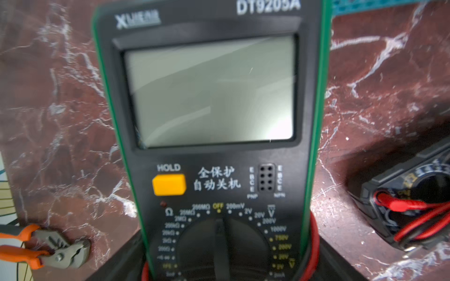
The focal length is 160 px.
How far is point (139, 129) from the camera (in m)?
0.063
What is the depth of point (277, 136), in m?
0.061
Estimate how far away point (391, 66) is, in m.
0.154
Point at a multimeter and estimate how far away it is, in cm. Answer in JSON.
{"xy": [214, 70], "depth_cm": 5.8}
